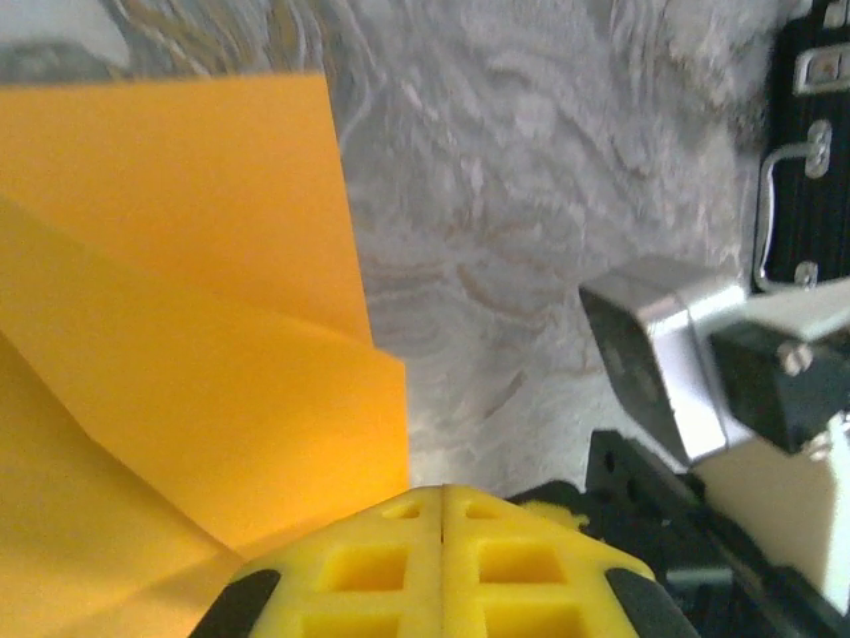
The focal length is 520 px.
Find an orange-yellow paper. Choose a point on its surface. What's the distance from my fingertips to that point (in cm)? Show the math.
Where the fingertips would meet: at (438, 516), depth ~ 9.3 cm
Orange-yellow paper: at (183, 322), depth ~ 9.3 cm
Forward = object depth - fingertip depth = 9.3 - 9.3 = 0.0 cm
Right of the fingertips ~ -4.6 cm
Down from the fingertips ~ -3.5 cm
Total distance = sqrt(forward**2 + right**2 + down**2) = sqrt(0.0**2 + (-4.6)**2 + (-3.5)**2) = 5.8 cm
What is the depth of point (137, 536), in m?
0.095
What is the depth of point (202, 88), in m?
0.093
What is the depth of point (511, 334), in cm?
17.5
